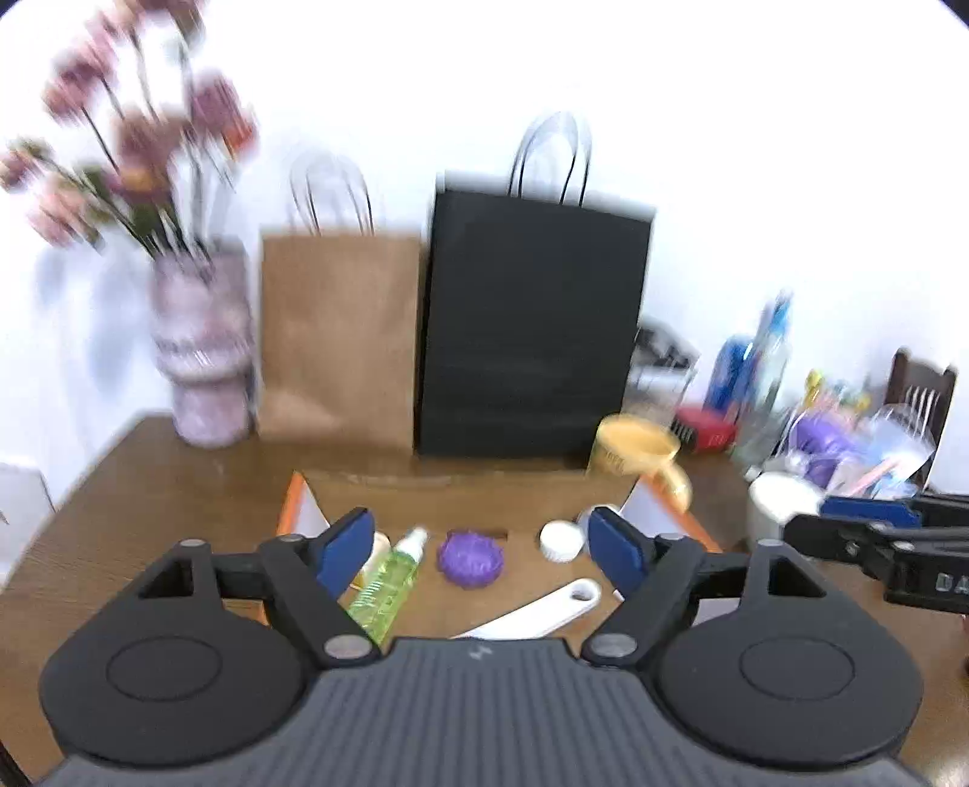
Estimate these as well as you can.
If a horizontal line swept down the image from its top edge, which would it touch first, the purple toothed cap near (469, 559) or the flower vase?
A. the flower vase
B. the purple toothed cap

A

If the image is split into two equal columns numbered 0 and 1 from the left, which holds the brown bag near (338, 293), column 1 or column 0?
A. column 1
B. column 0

B

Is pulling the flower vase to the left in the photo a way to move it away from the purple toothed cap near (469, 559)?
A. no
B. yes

B

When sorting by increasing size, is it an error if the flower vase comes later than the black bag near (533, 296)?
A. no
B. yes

B

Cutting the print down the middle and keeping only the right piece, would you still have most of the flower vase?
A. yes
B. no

B

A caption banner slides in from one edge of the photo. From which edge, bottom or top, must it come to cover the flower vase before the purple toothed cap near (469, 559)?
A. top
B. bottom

A

